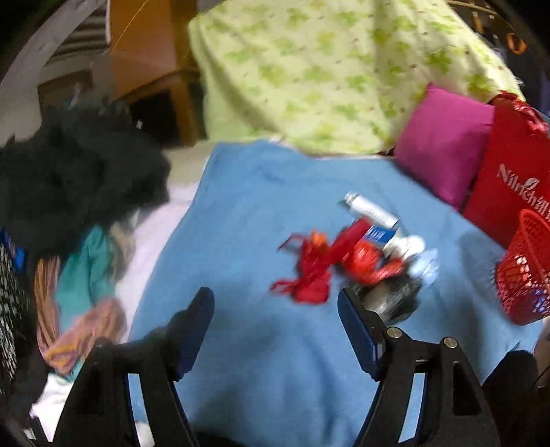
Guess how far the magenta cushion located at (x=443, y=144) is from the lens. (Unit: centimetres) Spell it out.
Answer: Forty centimetres.
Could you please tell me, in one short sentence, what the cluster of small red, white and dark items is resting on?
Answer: The cluster of small items is resting on the blue cloth surface.
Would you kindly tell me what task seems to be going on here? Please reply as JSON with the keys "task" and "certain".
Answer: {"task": "possibly picking up or tidying the small items on the blue surface with a gripper", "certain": false}
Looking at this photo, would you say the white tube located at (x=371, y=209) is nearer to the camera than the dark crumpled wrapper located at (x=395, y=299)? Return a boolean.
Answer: False
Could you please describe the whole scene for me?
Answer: A blue cloth surface holds a cluster of small items, including red objects, a white tube-like item and something dark and crumpled. Piles of fabric lie to the left, a green and yellow patterned cloth hangs or drapes at the back, and a magenta cushion and red items sit to the right. Black gripper fingers reach in from the bottom of the view.
